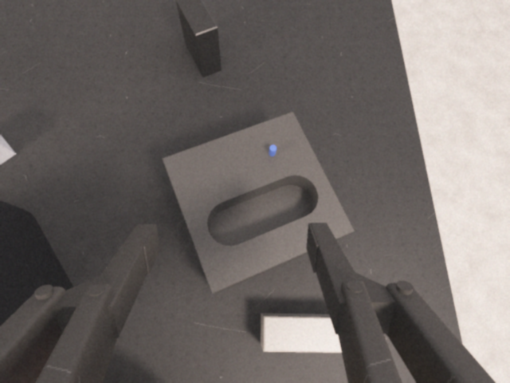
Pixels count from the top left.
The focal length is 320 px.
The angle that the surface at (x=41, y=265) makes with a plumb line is 0 degrees.
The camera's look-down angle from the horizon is 73 degrees.
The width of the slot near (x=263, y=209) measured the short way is 3.1 cm.
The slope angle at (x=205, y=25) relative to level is 1 degree.
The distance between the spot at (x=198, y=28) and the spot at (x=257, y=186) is 14.6 cm.
